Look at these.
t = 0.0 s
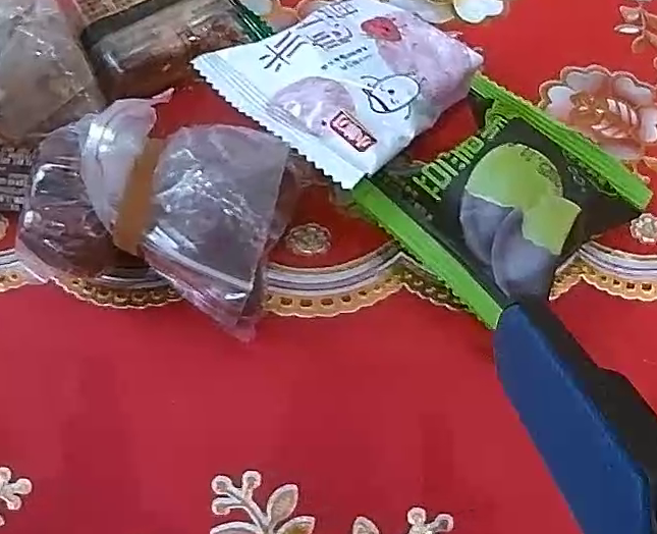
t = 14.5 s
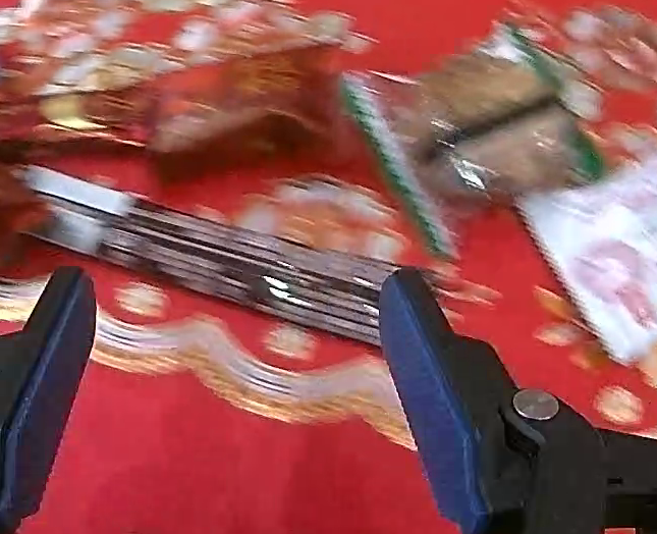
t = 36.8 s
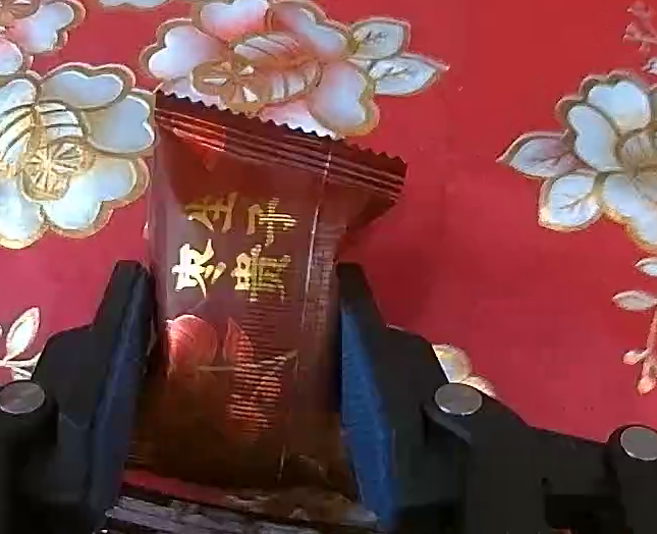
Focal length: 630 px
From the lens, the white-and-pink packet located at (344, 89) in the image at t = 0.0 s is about seventeen centimetres away.
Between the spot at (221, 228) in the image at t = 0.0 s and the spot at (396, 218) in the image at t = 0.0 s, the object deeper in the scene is the spot at (396, 218) in the image at t = 0.0 s.
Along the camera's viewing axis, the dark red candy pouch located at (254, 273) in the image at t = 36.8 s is eleven centimetres out.
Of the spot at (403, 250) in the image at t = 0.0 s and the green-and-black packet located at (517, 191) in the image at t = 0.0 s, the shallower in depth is the green-and-black packet located at (517, 191) in the image at t = 0.0 s.
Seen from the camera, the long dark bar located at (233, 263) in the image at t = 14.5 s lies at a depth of eighteen centimetres.
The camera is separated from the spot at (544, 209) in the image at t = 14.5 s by nineteen centimetres.
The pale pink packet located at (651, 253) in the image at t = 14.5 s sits seventeen centimetres from the camera.
